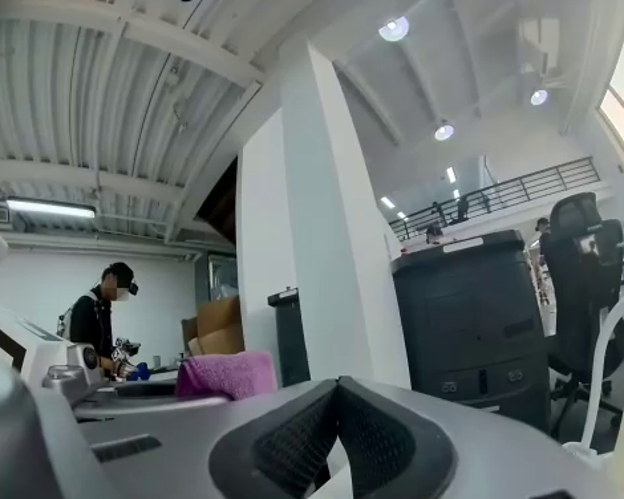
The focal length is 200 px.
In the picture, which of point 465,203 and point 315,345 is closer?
point 315,345

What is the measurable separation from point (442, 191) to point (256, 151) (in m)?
5.610

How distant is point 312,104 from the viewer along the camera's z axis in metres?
0.702

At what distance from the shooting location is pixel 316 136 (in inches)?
25.40

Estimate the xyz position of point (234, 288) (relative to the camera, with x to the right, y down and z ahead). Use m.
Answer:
(-0.856, 0.412, 2.123)

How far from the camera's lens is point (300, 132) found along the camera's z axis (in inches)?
28.01

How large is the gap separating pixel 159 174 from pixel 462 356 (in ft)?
10.035

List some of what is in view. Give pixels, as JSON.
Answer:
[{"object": "person", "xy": [106, 319]}]

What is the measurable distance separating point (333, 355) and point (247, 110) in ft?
5.635

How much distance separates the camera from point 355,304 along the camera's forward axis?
0.451 metres

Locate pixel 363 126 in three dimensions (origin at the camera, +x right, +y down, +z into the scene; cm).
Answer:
(118.5, -306.2, 456.8)

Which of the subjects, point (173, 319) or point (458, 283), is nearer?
point (458, 283)

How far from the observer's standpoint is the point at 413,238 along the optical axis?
16.310 ft

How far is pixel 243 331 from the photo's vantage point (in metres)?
1.263

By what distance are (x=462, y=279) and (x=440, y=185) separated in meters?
5.971

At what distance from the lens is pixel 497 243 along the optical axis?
0.481m

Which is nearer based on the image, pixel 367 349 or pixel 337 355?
pixel 367 349

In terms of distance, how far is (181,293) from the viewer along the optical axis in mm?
3250
